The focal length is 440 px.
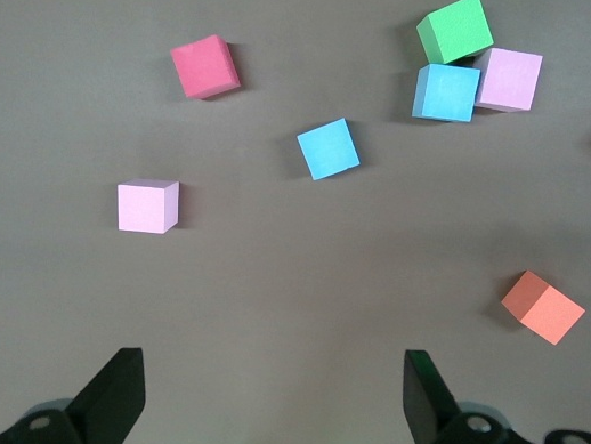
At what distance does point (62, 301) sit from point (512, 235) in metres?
0.664

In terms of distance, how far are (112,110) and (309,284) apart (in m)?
0.367

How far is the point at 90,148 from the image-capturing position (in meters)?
0.617

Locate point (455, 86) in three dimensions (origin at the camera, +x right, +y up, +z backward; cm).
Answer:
(19.0, 16.1, -51.5)

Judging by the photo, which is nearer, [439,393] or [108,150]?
[439,393]

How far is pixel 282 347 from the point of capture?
0.666m

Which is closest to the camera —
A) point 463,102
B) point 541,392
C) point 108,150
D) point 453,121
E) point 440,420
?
point 440,420

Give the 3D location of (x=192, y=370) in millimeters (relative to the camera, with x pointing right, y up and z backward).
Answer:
(-158, -226, -683)

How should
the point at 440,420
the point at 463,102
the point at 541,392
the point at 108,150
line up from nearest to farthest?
the point at 440,420 < the point at 463,102 < the point at 108,150 < the point at 541,392

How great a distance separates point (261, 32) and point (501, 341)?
21.71 inches

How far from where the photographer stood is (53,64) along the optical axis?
594 millimetres

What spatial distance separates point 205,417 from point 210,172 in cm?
38.3

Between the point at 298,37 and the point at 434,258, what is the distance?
354 mm

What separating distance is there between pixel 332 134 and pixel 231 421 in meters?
0.473

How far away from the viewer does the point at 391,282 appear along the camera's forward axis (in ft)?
2.079

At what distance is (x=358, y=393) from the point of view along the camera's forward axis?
26.60 inches

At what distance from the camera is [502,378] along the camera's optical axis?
658 mm

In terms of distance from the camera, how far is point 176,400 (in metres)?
0.696

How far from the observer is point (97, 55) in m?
0.588

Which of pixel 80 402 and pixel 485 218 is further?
pixel 485 218

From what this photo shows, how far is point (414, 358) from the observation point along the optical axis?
0.146 m

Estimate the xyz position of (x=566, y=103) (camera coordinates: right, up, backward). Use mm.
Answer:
(356, 156, -567)
